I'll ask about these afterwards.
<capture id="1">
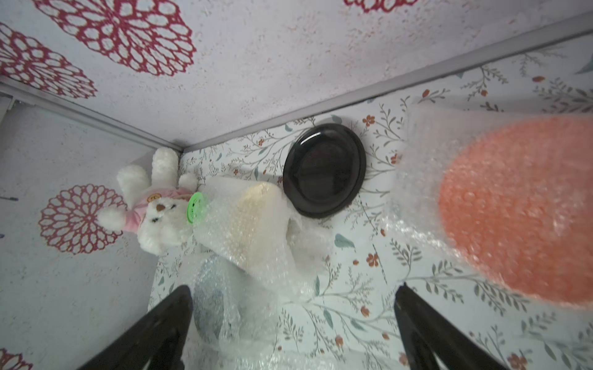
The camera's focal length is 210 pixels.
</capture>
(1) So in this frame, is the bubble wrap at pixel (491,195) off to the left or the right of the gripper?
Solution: Right
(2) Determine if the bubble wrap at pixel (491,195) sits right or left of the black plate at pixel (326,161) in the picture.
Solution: Right
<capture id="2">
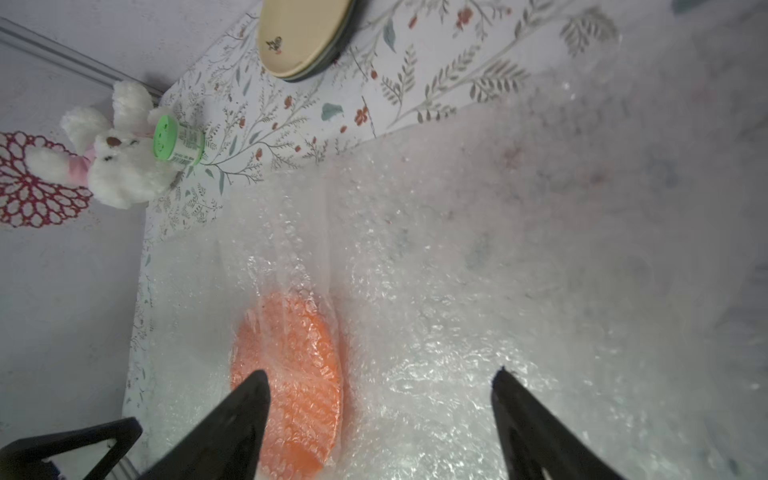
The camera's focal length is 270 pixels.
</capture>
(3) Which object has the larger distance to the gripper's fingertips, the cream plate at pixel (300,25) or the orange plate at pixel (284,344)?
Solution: The cream plate
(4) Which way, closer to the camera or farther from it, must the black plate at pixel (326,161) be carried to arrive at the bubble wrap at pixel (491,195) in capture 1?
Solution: Closer
